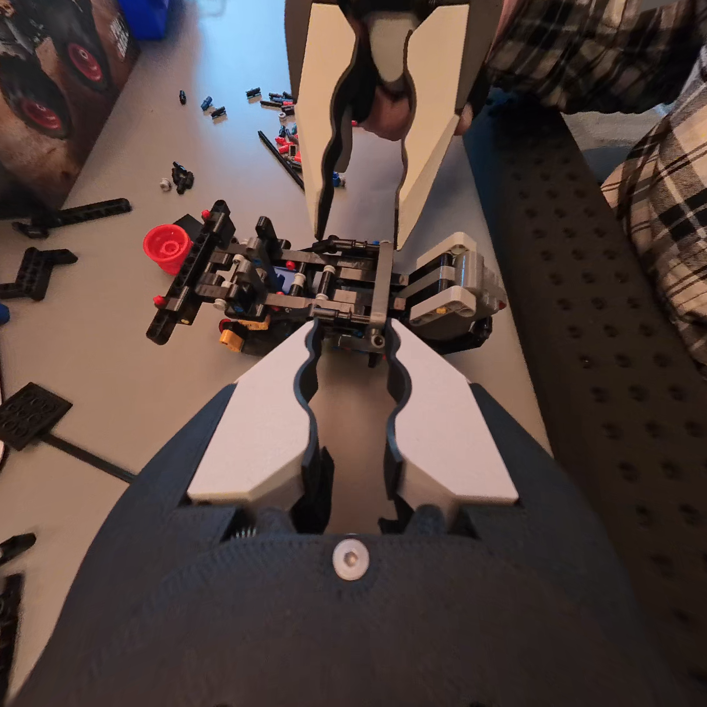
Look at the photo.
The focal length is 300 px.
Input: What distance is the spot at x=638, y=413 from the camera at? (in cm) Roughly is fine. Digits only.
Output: 18
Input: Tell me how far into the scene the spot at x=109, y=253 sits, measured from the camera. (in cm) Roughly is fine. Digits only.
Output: 23
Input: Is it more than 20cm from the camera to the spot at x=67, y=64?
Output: yes
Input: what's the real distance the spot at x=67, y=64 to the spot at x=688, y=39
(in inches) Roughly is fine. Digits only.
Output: 19
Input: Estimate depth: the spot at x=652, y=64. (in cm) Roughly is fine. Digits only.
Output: 22
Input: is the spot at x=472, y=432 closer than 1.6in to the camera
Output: no
